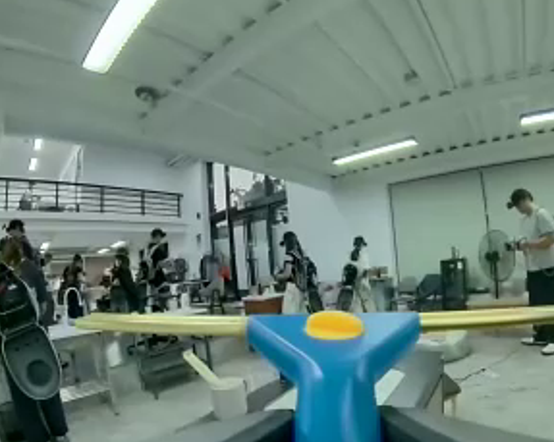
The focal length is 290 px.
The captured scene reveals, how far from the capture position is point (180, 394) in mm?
2478

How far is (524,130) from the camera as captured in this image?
3548 millimetres

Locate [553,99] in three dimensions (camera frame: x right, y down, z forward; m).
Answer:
(3.234, -1.688, 2.541)

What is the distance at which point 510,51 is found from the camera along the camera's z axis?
200.2 centimetres

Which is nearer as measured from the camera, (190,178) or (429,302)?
(429,302)

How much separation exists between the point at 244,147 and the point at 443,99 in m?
2.66

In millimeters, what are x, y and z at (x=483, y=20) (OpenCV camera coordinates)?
(1496, -1667, 1750)

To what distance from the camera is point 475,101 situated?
2655 mm

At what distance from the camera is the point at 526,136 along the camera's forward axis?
12.228 ft

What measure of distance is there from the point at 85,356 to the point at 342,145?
3966mm

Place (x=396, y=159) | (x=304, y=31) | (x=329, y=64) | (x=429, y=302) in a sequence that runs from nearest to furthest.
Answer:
(x=304, y=31), (x=329, y=64), (x=429, y=302), (x=396, y=159)

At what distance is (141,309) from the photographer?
288.1cm

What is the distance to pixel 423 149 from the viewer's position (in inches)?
178.85

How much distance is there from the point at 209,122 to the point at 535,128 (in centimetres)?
468.7

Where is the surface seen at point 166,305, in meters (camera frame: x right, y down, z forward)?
(-1.207, 0.877, 3.031)

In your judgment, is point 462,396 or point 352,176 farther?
point 352,176

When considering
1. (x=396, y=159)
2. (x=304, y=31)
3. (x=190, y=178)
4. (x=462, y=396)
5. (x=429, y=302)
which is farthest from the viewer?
(x=190, y=178)

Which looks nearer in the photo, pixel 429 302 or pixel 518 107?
pixel 518 107

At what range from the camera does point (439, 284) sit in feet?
13.17

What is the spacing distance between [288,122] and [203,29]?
1.69 metres

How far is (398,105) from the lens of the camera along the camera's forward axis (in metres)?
3.18

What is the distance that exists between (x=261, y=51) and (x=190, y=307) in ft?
8.23

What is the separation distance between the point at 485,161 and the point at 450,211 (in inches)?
41.90
